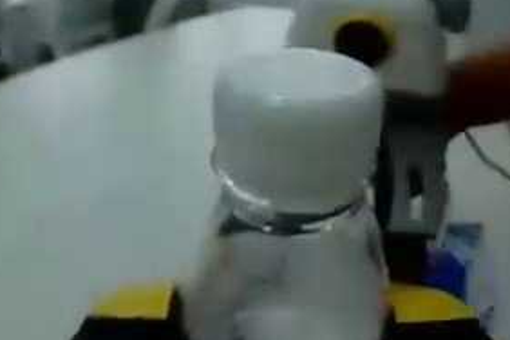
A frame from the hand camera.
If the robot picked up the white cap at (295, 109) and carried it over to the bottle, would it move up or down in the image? Down.
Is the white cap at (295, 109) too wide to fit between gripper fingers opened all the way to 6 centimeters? No.
